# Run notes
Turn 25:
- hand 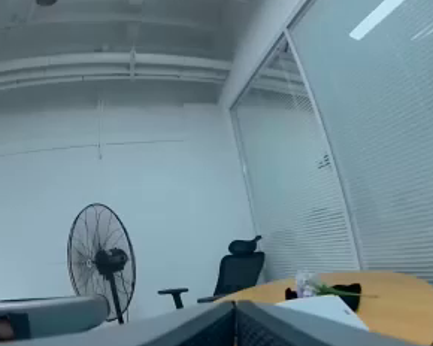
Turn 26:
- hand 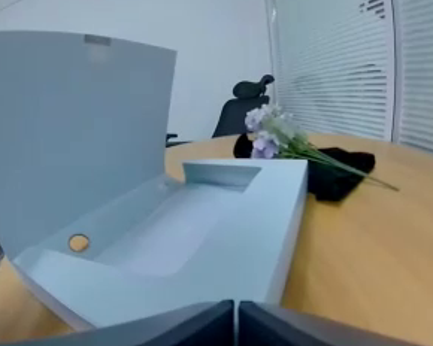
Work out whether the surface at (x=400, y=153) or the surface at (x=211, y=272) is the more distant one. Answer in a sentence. Comparing the surface at (x=211, y=272) and the surface at (x=400, y=153), the more distant object is the surface at (x=400, y=153).
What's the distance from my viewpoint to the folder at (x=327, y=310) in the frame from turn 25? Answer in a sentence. From where the picture was taken, the folder at (x=327, y=310) in the frame from turn 25 is about 0.54 metres away.
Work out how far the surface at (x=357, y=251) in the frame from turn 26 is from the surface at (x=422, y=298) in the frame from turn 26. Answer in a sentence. Taking depth into account, the surface at (x=357, y=251) in the frame from turn 26 and the surface at (x=422, y=298) in the frame from turn 26 are 0.08 metres apart.
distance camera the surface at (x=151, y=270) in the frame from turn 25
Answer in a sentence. The camera is separated from the surface at (x=151, y=270) in the frame from turn 25 by 1.87 metres.
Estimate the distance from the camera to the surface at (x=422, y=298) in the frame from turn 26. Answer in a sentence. From where the picture was taken, the surface at (x=422, y=298) in the frame from turn 26 is about 0.13 metres away.
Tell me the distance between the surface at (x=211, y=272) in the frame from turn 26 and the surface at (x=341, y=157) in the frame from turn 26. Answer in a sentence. The estimated distance from the surface at (x=341, y=157) in the frame from turn 26 to the surface at (x=211, y=272) in the frame from turn 26 is 0.40 metres.
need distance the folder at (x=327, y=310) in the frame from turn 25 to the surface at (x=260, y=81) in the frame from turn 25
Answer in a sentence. The Euclidean distance from the folder at (x=327, y=310) in the frame from turn 25 to the surface at (x=260, y=81) in the frame from turn 25 measures 1.80 metres.
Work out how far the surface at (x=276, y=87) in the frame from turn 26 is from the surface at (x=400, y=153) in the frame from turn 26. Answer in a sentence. As the crow flies, the surface at (x=276, y=87) in the frame from turn 26 to the surface at (x=400, y=153) in the frame from turn 26 is 1.24 metres.
